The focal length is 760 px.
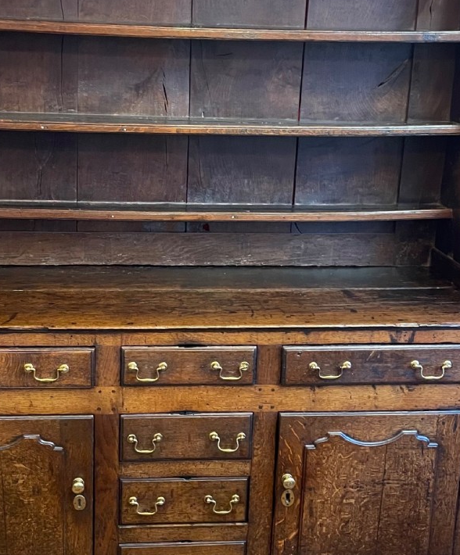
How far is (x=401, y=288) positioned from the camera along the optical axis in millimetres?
2230

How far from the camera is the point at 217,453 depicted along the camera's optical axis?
6.65ft

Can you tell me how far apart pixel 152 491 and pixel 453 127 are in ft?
4.27

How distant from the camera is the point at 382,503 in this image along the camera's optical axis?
6.99 feet

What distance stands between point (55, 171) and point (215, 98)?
0.53 metres

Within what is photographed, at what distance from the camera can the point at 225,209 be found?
88.1 inches

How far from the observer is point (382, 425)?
2072mm

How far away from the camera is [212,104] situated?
7.33 feet

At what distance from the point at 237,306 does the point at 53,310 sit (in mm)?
491

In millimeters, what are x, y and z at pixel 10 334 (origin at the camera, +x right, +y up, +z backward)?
(-550, -142, -1874)

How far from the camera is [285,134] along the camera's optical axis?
207 centimetres

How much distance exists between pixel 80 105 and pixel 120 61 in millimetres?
172

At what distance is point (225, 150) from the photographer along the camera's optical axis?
2289 millimetres

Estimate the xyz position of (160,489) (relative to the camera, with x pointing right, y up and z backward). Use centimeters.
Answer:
(-19, -56, -204)

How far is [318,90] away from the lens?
2270mm

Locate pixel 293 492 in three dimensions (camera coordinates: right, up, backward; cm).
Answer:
(17, -57, -208)

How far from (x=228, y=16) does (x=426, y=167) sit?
0.77 m

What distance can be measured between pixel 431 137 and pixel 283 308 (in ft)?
2.48
